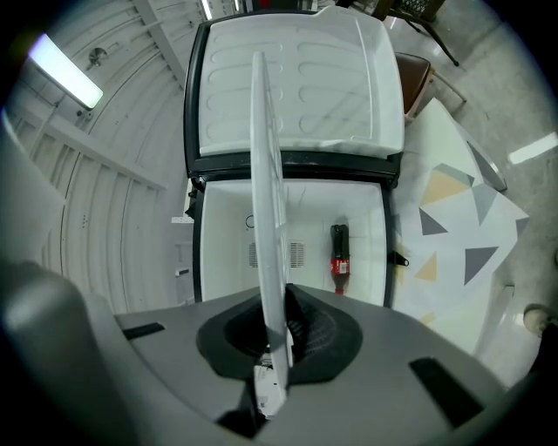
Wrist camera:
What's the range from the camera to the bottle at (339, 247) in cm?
40.5 centimeters
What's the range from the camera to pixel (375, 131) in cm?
17.9 centimeters
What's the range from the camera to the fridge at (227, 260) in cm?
36.4 centimeters
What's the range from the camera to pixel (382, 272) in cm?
25.4 centimeters
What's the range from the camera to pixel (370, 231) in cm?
31.0 centimeters
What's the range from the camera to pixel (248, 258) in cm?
45.6 centimeters
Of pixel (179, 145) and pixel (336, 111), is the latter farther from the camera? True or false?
false
